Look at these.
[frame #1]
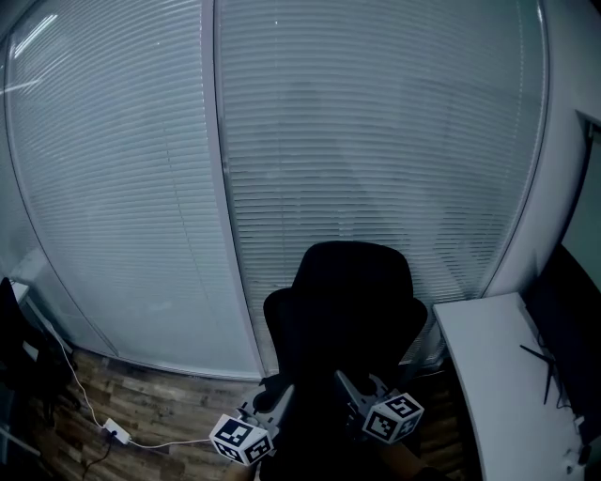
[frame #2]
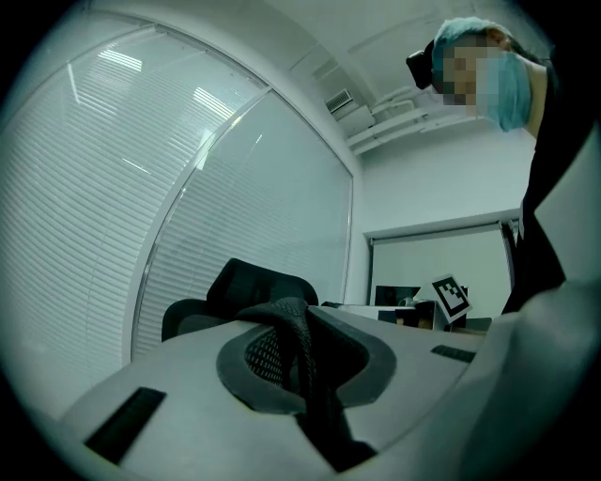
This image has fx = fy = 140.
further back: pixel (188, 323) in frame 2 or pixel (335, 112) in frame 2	Pixel (335, 112) in frame 2.
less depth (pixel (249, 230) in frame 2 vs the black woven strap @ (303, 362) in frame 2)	The black woven strap @ (303, 362) in frame 2.
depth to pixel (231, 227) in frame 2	523 mm.
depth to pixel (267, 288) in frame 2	452 mm.
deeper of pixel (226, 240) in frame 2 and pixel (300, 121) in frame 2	Pixel (300, 121) in frame 2.
